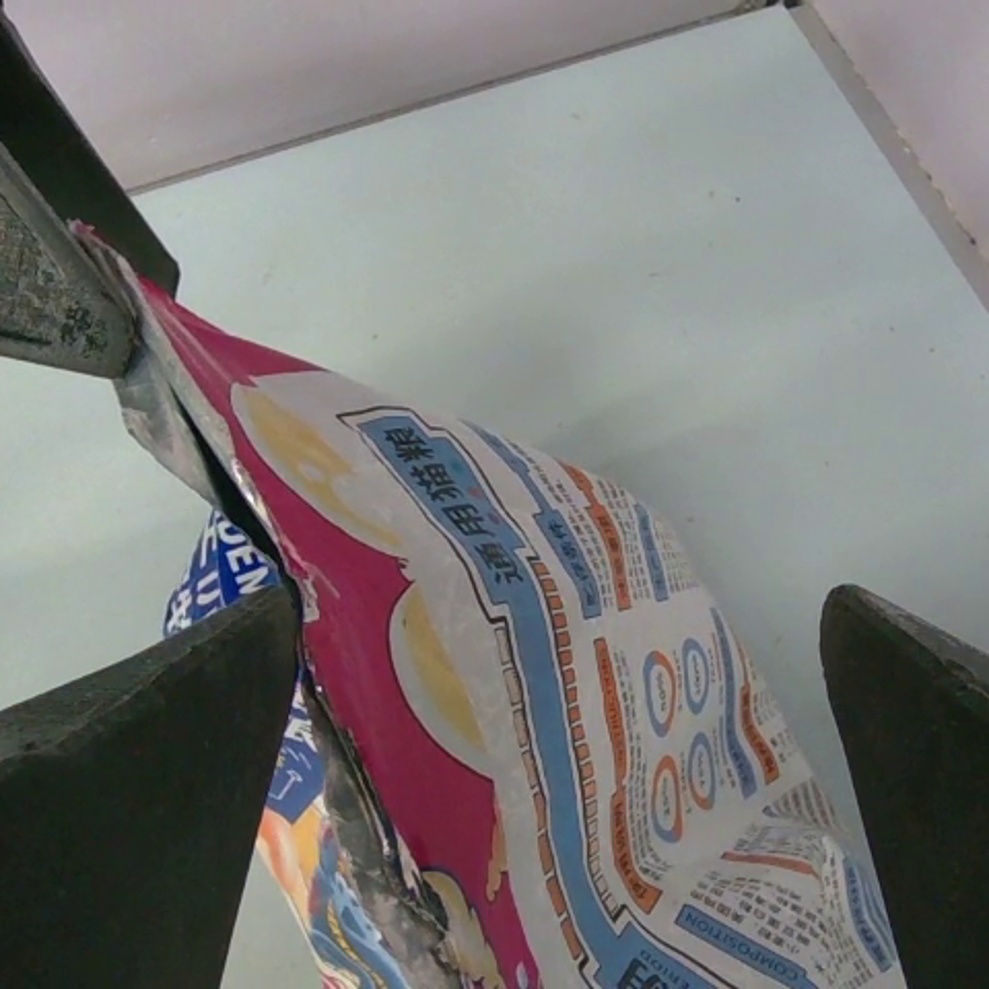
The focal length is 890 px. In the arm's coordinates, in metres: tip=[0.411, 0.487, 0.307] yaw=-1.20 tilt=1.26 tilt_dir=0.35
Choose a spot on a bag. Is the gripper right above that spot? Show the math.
Bag: pixel (586, 680)
Going straight down, the gripper lands at: (545, 666)
Error right in the picture ≈ 0.011 m
Error up in the picture ≈ 0.000 m
Picture right, in the arm's axes = (cos(yaw), sin(yaw)) = (cos(-1.20), sin(-1.20)) = (0.362, -0.932)
Picture up, in the arm's axes = (-sin(yaw), cos(yaw)) = (0.932, 0.362)
Move = error right × picture right + error up × picture up = 0.011 × (0.362, -0.932) + 0.000 × (0.932, 0.362) = (0.004, -0.010) m
Goal = tip + move = (0.411, 0.487) + (0.004, -0.010) = (0.415, 0.477) m
Length of the move = √(0.004² + (-0.010)²) = 0.011 m
Lined up (within 0.02 m)? 0.011 < 0.02, so yes
